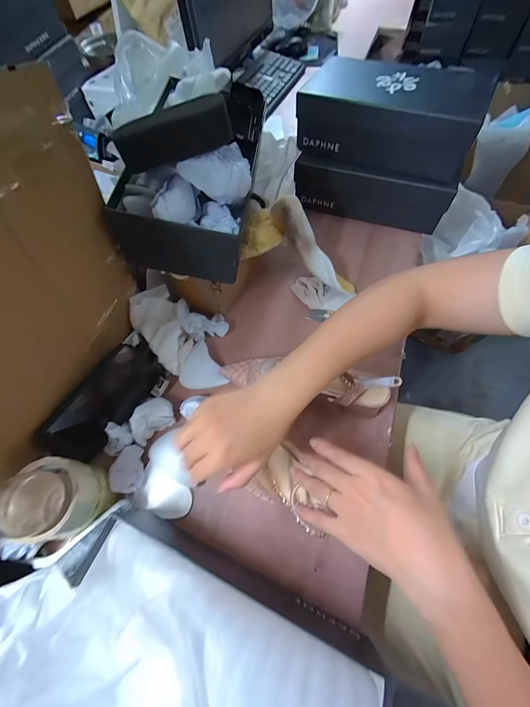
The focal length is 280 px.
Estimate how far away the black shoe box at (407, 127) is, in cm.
52.3
